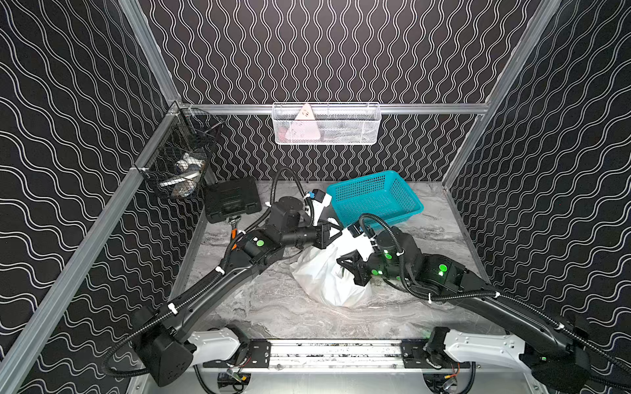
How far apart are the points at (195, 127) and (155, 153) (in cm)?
29.2
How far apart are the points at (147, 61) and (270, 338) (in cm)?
99.0
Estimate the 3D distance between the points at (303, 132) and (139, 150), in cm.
52.6
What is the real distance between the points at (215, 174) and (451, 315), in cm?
118.2
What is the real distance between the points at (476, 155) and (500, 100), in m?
0.23
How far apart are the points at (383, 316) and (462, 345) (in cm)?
26.8
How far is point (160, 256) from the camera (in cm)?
86.2
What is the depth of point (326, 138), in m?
0.92
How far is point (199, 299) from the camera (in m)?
0.43
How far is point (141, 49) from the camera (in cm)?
77.6
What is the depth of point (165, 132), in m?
0.83
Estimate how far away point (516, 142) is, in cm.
82.6
